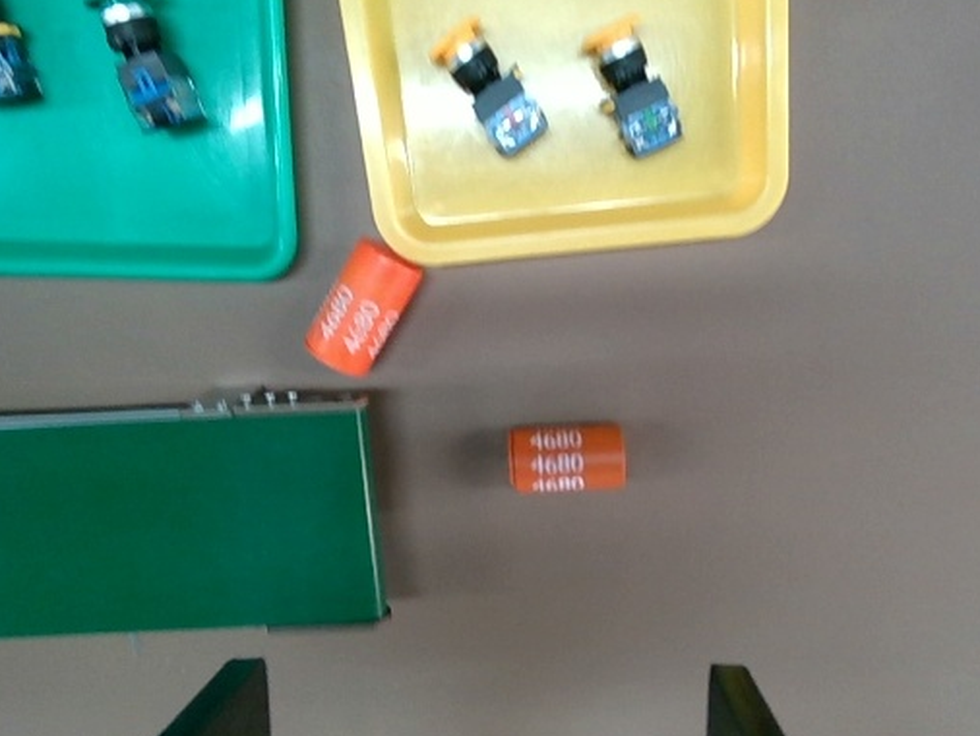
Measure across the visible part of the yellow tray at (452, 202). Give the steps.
Physical size ≈ 26.7 cm
Opposite edges: (357, 103), (787, 103)
Size in pixels = 787 - 357 = 430 px
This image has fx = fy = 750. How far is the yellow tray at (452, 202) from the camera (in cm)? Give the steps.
Distance from the camera = focal length × physical size / size in pixels = 750 × 26.7 / 430 = 46.6 cm
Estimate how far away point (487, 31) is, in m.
0.470
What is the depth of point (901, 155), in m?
0.498
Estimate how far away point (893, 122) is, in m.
0.491
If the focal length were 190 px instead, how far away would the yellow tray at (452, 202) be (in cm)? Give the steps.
Distance from the camera = focal length × physical size / size in pixels = 190 × 26.7 / 430 = 11.8 cm
